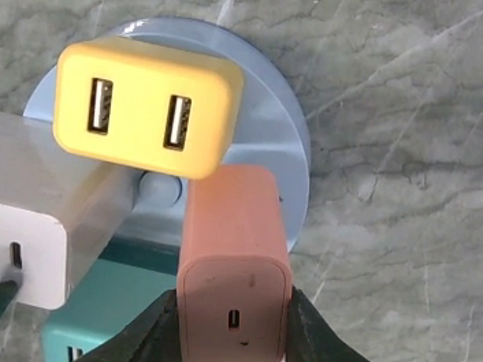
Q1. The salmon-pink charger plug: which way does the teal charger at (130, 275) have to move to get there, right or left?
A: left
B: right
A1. B

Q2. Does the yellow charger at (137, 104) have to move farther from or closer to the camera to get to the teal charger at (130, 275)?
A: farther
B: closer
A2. A

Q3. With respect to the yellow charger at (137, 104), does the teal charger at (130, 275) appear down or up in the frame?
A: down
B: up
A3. A

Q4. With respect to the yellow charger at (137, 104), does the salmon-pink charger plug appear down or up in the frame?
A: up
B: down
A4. B

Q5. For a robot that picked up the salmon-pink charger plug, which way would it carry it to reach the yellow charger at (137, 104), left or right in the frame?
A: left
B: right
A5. A

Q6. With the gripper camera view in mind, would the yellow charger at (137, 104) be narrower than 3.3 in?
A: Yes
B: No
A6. A

